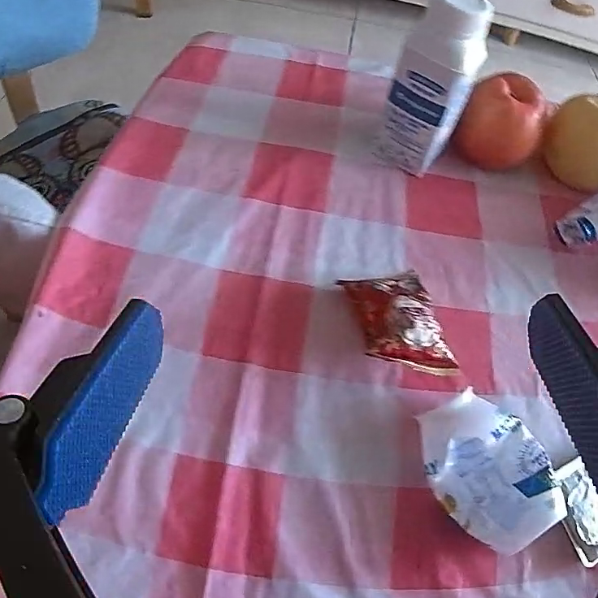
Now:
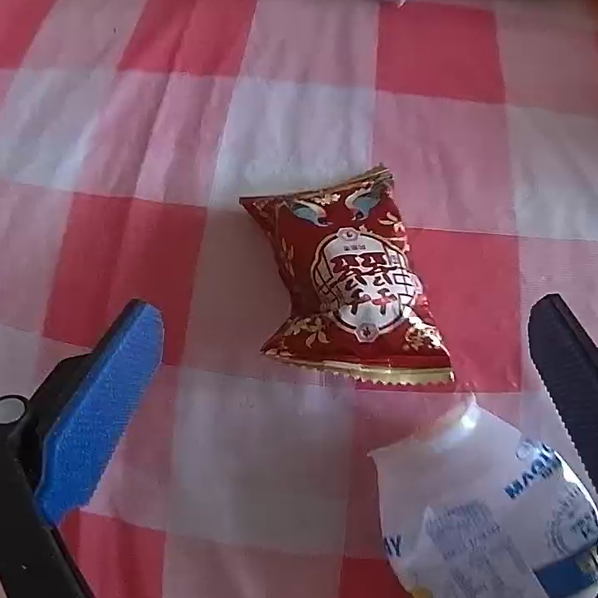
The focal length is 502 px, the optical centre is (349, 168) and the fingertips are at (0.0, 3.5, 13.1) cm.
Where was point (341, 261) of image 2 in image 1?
[403, 309]
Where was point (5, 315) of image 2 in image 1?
[172, 341]
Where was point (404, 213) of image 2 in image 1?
[429, 292]
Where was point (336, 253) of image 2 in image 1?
[400, 305]
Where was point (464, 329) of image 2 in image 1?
[461, 357]
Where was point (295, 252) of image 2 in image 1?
[375, 307]
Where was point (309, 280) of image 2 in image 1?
[384, 321]
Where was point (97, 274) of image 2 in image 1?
[240, 320]
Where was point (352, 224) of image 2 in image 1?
[405, 294]
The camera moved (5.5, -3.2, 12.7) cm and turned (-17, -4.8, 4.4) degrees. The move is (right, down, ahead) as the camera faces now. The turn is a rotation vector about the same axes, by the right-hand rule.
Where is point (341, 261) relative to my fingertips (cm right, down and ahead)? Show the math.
Match in image 1: (403, 309)
Lens distortion: small
Corrected for the turn = (403, 309) rotated by (17, 4.8, -4.4) degrees = (448, 151)
Disparity in y = 151 - 261 = -110 px
Pixels from centre = 151 - 168 = -17 px
Depth = (focal length * move down - pixels from centre * move ahead) / disparity = (502 * (-3.2) - (-17) * 12.7) / (-110) = (-1606.4 - (-215.9)) / (-110) = -1390.5 / (-110) = 12.6 cm
Right of the camera = (x - centre x) * depth / focal length = (341 - 349) * 12.6 / 502 = -0.2 cm
Down from the camera = (y - centre y) * depth / focal length = (261 - 168) * 12.6 / 502 = 2.3 cm
Offset = (right, down, depth) - fingertips = (-0.2, 2.3, 12.6) - (0.0, 3.5, 13.1) = (-0.2, -1.2, -0.5) cm
Is that point where the fingertips would close? maybe
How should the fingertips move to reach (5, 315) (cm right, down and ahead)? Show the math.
Match in image 1: (172, 341)
Lens distortion: too large to triangulate
Depth by eye ≈ 14.5 cm
Right of the camera ≈ -12.6 cm
Down from the camera ≈ 5.4 cm
Offset = (right, down, depth) - fingertips = (-12.6, 5.4, 14.5) - (0.0, 3.5, 13.1) = (-12.6, 1.9, 1.4) cm
Is that point where the fingertips would close? no
